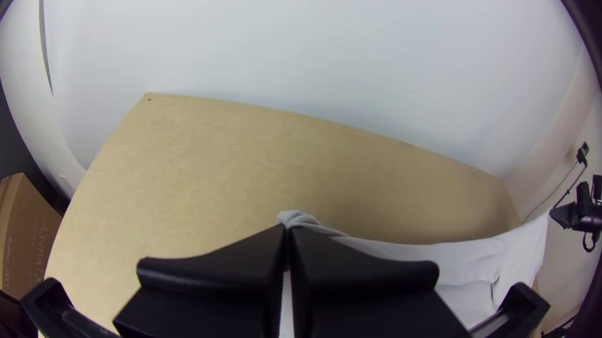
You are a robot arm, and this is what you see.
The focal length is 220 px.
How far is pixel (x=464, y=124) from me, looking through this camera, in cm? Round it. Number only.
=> 44
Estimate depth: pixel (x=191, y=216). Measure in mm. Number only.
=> 234
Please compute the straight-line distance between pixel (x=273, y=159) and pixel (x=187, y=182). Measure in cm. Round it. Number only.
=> 13
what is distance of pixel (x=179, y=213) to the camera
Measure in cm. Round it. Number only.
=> 23
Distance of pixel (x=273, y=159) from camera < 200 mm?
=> No.
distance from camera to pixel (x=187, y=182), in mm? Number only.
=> 262
